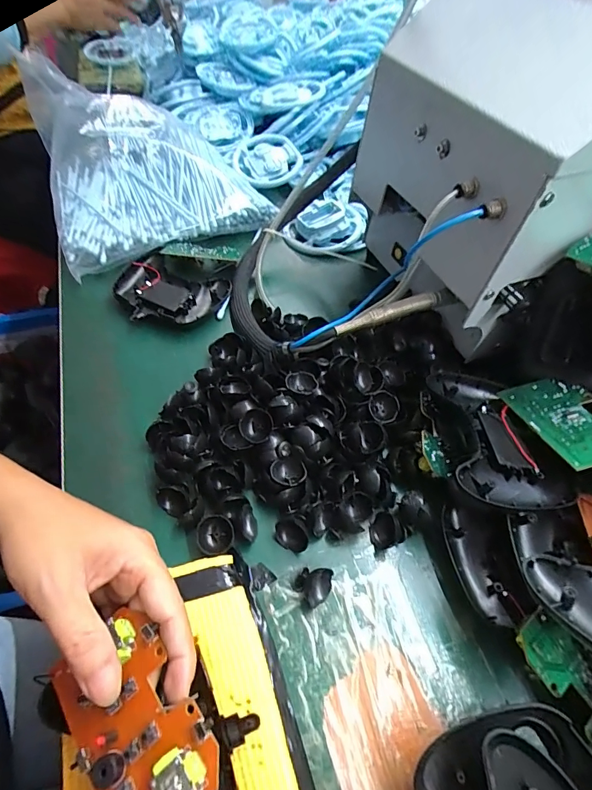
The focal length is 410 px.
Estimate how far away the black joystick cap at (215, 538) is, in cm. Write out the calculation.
Endpoints: (215, 515), (215, 555)
Physical size ~ 3.0 cm
Size in the image = 555 - 515 = 40 px
Depth = focal length * physical size / size in the image = 410 * 3.0 / 40 = 30.8 cm
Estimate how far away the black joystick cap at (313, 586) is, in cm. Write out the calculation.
Endpoints: (312, 570), (312, 609)
Physical size ~ 2.8 cm
Size in the image = 609 - 570 = 39 px
Depth = focal length * physical size / size in the image = 410 * 2.8 / 39 = 29.4 cm
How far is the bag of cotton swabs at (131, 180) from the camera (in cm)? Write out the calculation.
Endpoints: (37, 51), (101, 273)
Physical size ~ 30.6 cm
Size in the image = sqrt((101 - 37)**2 + (273 - 51)**2) = 231 px
Depth = focal length * physical size / size in the image = 410 * 30.6 / 231 = 54.3 cm
